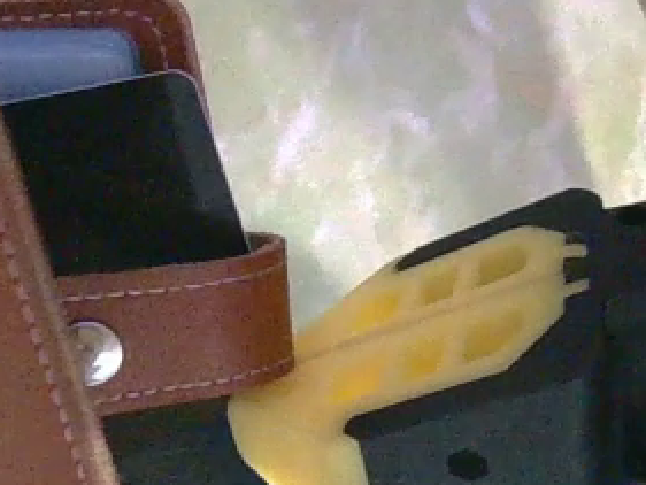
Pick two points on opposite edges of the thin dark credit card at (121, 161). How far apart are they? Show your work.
Actual span ≈ 2.6 cm
Edge pixels: (106, 86), (143, 268)
Span in the image = √((143 - 106)² + (268 - 86)²) = 186 px
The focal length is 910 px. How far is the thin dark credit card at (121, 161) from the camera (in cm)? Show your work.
Depth = focal length × actual span / span in the image = 910 × 2.6 / 186 = 12.7 cm
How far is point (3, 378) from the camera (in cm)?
11.5
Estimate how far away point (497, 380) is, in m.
0.122
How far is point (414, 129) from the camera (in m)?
0.279
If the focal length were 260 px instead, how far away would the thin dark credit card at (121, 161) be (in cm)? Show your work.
Depth = focal length × actual span / span in the image = 260 × 2.6 / 186 = 3.6 cm
